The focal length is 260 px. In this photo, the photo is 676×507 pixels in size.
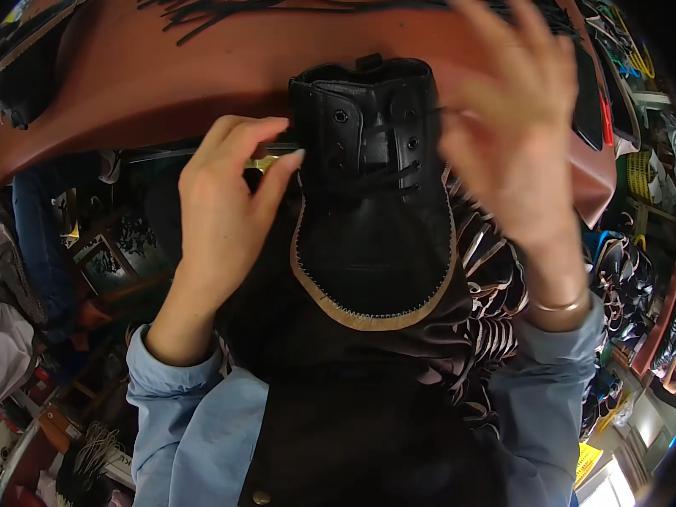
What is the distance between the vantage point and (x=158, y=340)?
6.93 inches

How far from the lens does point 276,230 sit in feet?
1.029

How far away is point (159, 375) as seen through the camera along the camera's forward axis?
0.558ft

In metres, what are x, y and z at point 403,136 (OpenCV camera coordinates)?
(0.050, -0.085, 0.173)

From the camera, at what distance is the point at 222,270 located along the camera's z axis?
14.3 centimetres

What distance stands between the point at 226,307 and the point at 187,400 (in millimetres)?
153

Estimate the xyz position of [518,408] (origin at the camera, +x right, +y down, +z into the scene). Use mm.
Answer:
(172, 137, 164)

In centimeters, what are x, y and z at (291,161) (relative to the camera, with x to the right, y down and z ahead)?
(-3.0, -6.2, 16.5)

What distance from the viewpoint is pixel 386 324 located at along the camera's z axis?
0.865ft

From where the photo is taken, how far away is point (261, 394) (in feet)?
0.605

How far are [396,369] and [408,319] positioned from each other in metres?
0.064

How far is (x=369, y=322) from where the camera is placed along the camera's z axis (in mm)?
267

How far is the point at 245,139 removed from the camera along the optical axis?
0.133 meters

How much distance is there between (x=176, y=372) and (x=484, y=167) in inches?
10.49

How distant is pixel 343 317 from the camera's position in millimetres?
271
